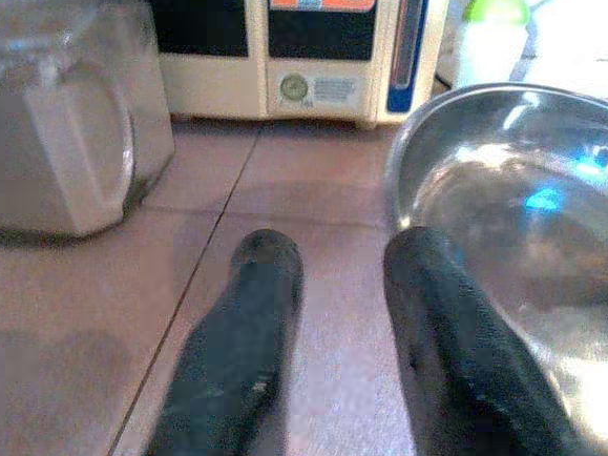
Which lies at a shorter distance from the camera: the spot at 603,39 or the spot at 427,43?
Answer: spot at 427,43
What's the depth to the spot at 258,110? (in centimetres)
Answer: 31.0
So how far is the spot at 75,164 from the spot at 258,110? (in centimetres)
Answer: 14.8
